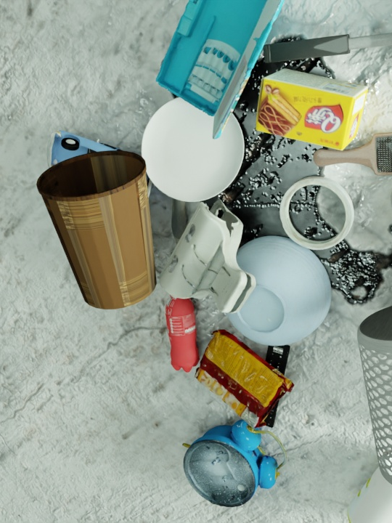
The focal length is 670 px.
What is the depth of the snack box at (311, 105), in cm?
75.7
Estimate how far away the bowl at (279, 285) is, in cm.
86.8
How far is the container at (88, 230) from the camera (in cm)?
84.1
